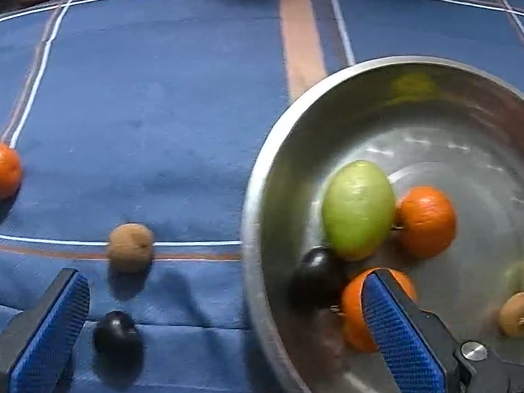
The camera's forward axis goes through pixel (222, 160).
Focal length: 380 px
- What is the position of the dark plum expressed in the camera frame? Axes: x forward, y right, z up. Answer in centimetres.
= (16.4, -5.0, -7.9)
